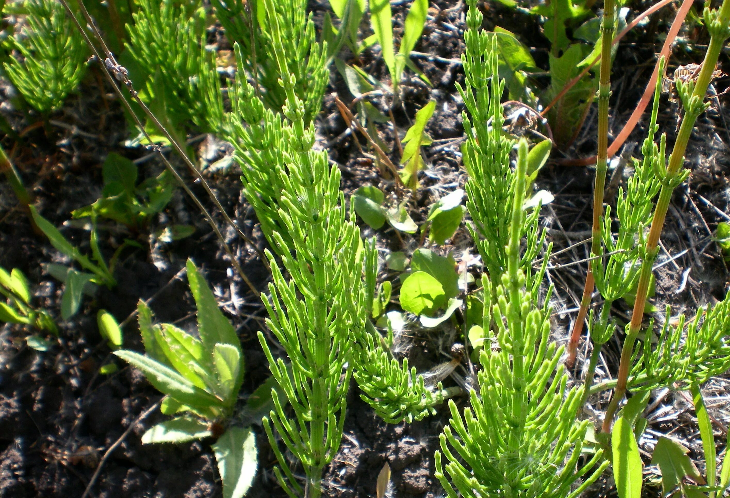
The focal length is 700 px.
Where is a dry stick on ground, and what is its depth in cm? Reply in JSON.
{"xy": [370, 141], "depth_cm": 43.7}
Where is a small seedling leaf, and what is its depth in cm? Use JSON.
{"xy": [177, 431], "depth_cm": 37.8}
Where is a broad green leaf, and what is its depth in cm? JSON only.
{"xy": [169, 380], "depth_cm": 37.5}
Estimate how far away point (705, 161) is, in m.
0.441
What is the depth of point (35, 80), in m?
0.467
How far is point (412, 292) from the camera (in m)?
0.390
